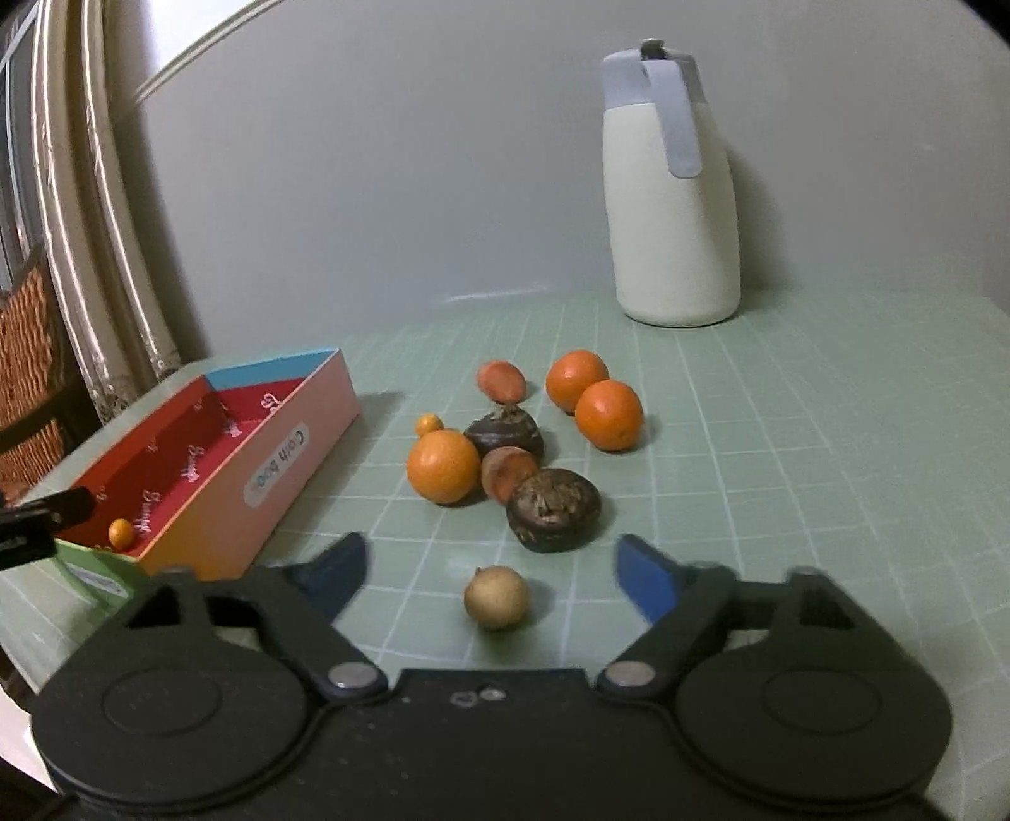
Operator: how far apart the grey lid at pixel x=628, y=82 and the small tan round fruit at pixel x=497, y=597
Tell me briefly.
Robot: Straight line: 40.3 centimetres.
Operator: So how far away from us is the grey lid in this picture? Tell me briefly.
Robot: About 31.0 centimetres.
Operator: I'd like to know the width of the small tan round fruit. Tell me briefly.
Robot: Just about 2.6 centimetres.
